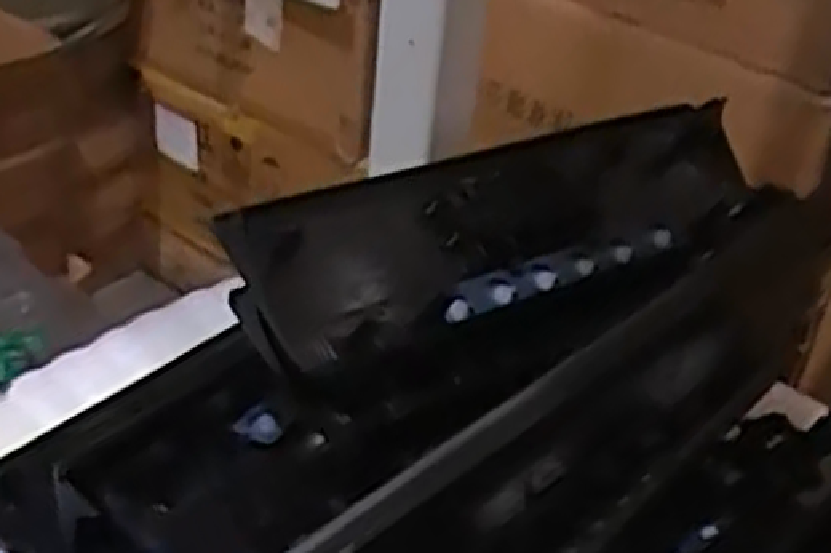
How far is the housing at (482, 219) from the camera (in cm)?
43.1
